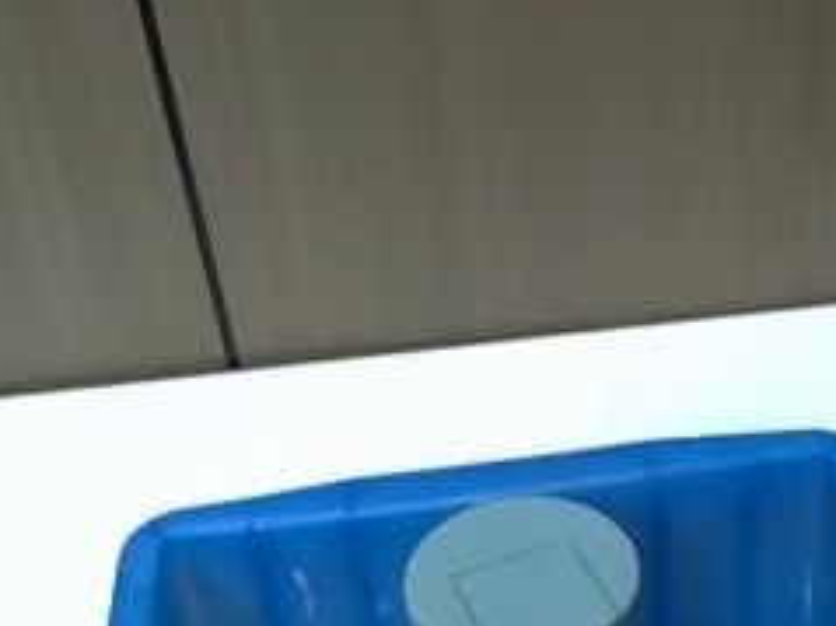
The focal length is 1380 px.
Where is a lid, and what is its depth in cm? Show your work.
Position in the image: (522, 592)
Endpoints: (404, 594), (638, 594)
Size in pixels = 638 - 404 = 234 px
True size ≈ 4.7 cm
Distance = focal length * true size / size in pixels = 1380 * 4.7 / 234 = 27.7 cm
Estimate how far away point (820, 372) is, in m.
0.485
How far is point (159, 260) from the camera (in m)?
0.472
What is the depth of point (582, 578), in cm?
28.1
